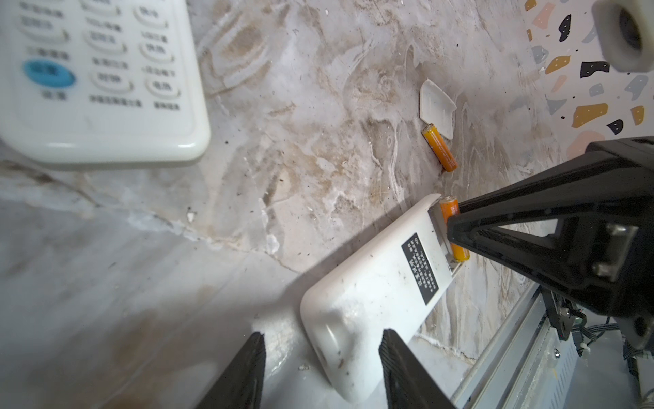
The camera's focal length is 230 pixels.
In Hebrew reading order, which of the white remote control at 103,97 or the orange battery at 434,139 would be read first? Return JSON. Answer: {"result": "the orange battery"}
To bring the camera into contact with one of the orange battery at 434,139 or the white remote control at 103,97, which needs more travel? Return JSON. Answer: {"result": "the orange battery"}
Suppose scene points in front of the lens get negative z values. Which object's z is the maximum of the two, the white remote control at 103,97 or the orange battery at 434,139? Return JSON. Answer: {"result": "the white remote control"}
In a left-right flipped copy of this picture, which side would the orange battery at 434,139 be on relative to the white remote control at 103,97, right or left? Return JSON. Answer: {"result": "left"}
